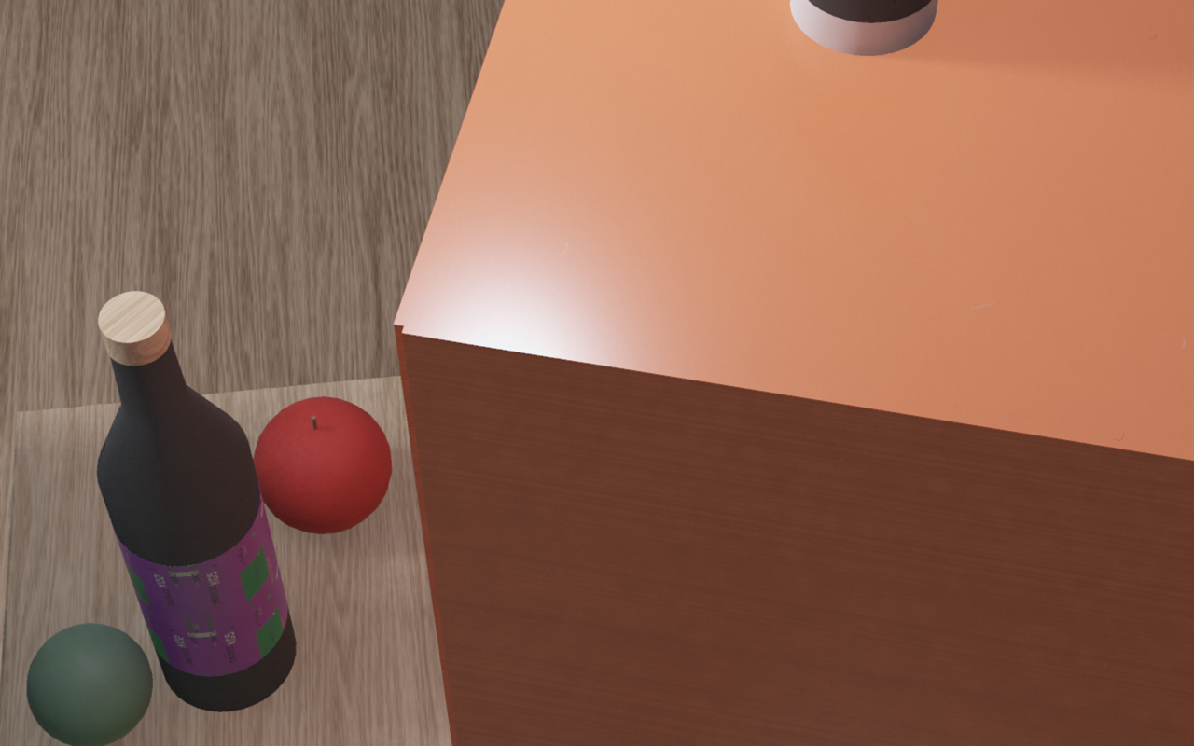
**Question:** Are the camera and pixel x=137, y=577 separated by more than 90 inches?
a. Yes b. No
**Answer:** b.

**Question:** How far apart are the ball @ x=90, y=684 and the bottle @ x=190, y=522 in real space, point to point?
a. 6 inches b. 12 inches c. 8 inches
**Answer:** a.

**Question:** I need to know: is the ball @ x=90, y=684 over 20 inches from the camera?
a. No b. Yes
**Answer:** b.

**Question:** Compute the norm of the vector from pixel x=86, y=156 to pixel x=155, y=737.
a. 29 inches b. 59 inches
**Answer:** b.

